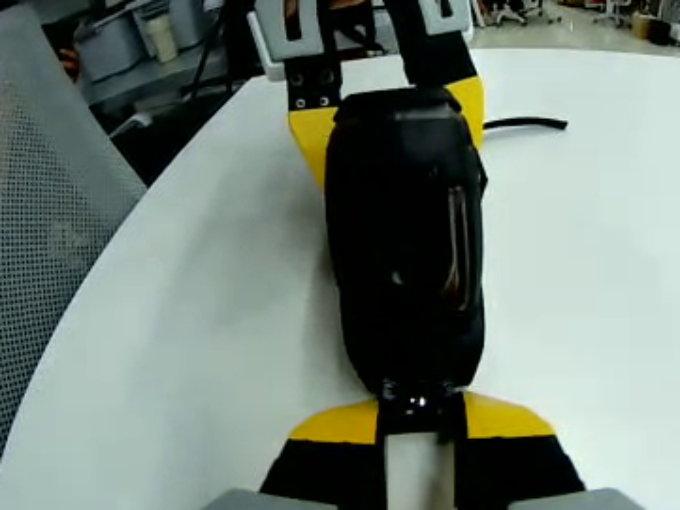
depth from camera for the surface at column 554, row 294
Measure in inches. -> It's about 6.0 inches away.
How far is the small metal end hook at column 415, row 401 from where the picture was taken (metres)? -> Depth: 0.115 metres.
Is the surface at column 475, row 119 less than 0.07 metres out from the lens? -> No.
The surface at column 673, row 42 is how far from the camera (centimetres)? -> 273.1 centimetres or so.
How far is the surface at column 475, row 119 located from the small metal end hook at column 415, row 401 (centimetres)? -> Approximately 11.7 centimetres.
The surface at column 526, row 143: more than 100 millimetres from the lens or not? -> Yes.
